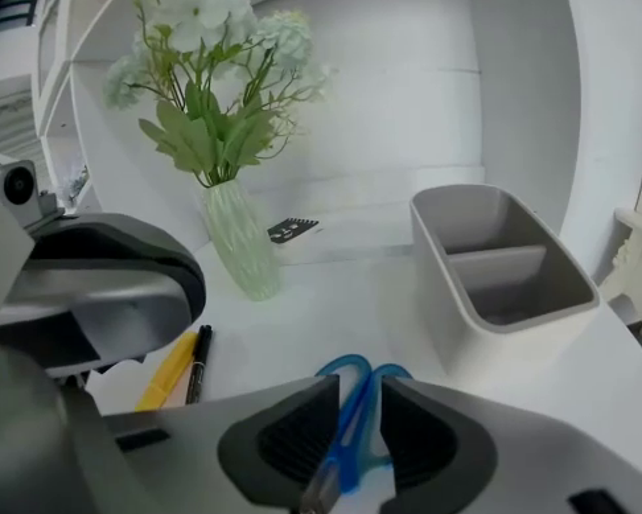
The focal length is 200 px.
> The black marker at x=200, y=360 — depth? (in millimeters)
158 millimeters
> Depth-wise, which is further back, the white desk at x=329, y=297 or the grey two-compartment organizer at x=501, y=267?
the white desk
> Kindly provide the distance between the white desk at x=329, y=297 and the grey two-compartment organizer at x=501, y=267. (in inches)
6.1 inches
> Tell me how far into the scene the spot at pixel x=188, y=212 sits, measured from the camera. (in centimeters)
49.7 centimeters
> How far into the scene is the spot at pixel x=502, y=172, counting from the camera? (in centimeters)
24.7 centimeters
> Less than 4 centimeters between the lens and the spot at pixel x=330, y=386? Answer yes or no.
no
